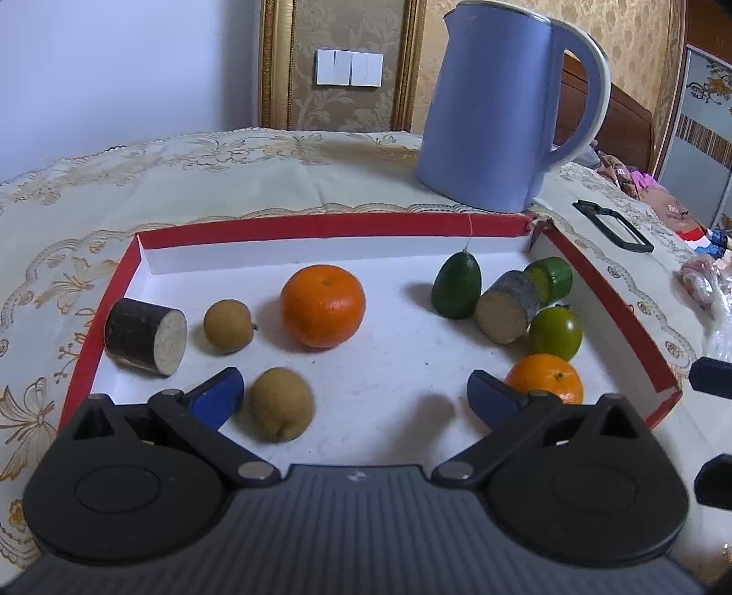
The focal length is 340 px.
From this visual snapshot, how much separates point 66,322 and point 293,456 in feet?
0.573

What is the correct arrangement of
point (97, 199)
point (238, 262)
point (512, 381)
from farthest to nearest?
1. point (97, 199)
2. point (238, 262)
3. point (512, 381)

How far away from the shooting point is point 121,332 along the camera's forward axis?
13.3 cm

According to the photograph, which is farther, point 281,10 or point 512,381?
point 281,10

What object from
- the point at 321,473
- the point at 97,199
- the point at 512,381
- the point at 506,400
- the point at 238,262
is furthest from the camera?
the point at 97,199

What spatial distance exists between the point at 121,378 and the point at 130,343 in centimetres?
3.1

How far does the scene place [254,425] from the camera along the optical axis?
0.140 m

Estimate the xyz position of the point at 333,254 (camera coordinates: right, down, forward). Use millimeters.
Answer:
(-15, -24, 234)

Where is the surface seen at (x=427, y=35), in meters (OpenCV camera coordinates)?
(0.198, -0.704, 0.743)

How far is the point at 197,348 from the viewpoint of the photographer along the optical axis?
16.8 centimetres

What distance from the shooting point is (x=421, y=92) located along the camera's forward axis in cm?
84.9

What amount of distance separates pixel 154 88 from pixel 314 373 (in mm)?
814

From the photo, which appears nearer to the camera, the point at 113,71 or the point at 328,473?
the point at 328,473

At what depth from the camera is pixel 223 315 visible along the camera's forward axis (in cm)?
15.8

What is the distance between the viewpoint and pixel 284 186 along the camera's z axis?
0.334 meters

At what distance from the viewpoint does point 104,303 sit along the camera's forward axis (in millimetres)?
145

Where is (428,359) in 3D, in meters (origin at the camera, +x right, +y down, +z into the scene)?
(0.040, 0.038, 0.180)

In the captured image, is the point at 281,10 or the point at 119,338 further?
the point at 281,10

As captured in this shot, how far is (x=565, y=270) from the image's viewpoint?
211 millimetres

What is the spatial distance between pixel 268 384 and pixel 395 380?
0.067 metres

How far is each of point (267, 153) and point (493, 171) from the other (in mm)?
281

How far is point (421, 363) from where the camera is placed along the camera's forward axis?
178mm

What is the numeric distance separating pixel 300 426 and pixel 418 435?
0.055 meters
